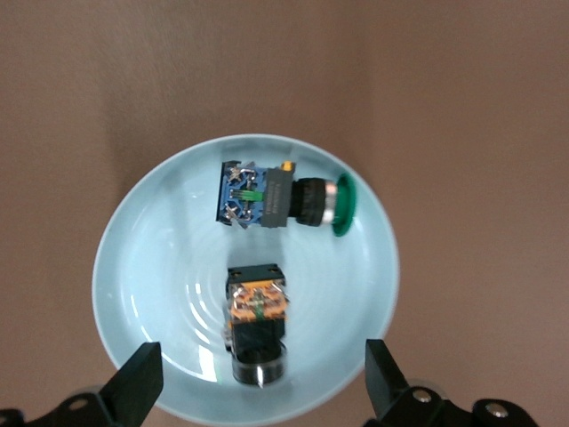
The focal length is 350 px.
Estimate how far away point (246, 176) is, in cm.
18.7
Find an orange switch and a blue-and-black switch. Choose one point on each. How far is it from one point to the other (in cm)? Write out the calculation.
Orange switch: pixel (256, 321), depth ~ 20.2 cm
Blue-and-black switch: pixel (283, 198), depth ~ 19.1 cm
Gap in the image plane ~ 7.3 cm
Depth gap = 20.2 - 19.1 = 1.1 cm
Total distance = sqrt(gap in the image plane**2 + depth gap**2) = sqrt(7.3**2 + 1.1**2) = 7.4 cm
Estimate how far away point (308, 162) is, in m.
0.208
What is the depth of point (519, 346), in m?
0.284
